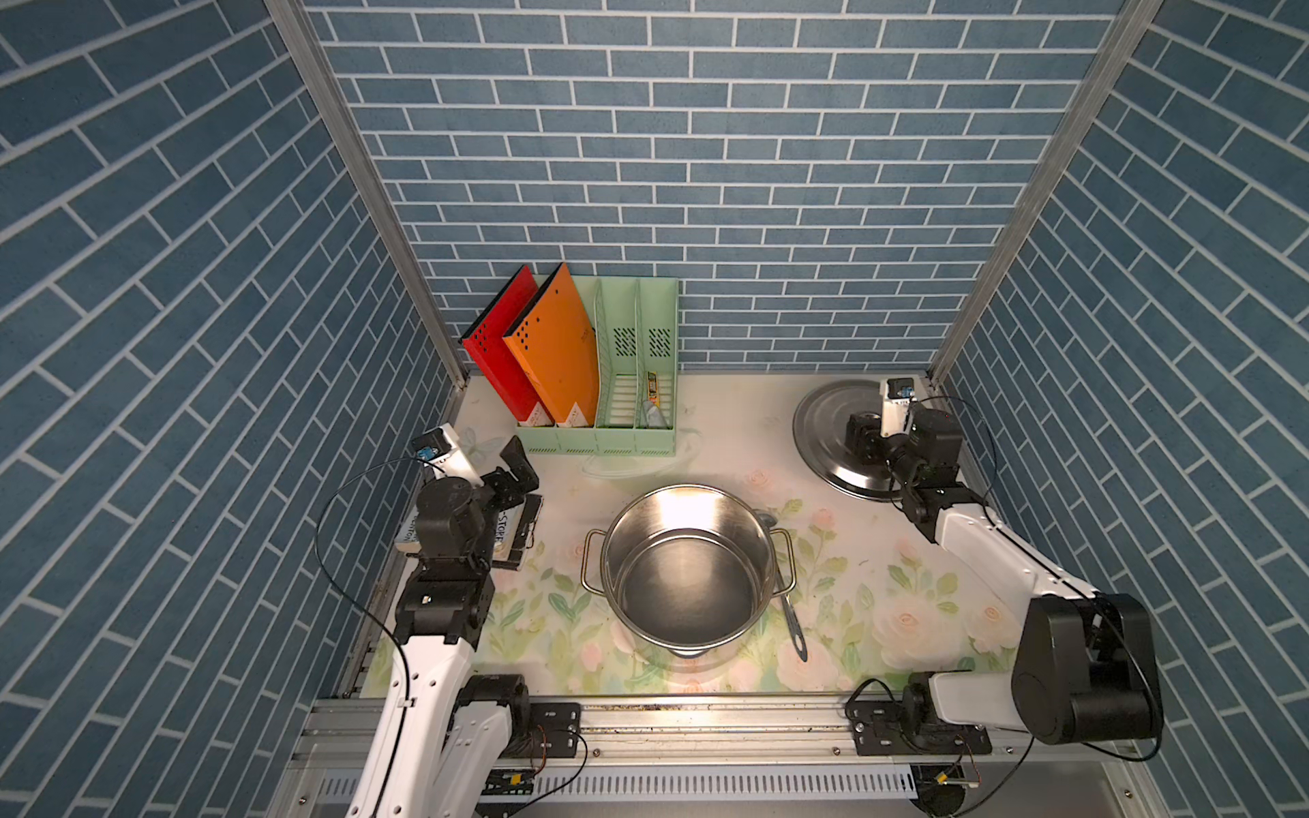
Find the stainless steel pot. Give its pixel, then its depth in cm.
(688, 570), 92.6 cm
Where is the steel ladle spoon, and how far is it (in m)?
(797, 635), 0.840 m
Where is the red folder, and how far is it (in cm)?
(485, 343), 88.7 cm
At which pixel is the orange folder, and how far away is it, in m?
(551, 343), 0.917 m
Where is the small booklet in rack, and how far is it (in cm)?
(655, 418), 111.9 cm
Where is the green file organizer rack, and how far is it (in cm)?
(627, 317), 106.6 cm
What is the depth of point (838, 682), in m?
0.797
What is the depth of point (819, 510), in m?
0.996
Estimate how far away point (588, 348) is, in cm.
107.3
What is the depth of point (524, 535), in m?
0.934
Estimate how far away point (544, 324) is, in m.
0.914
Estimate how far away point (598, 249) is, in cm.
100.7
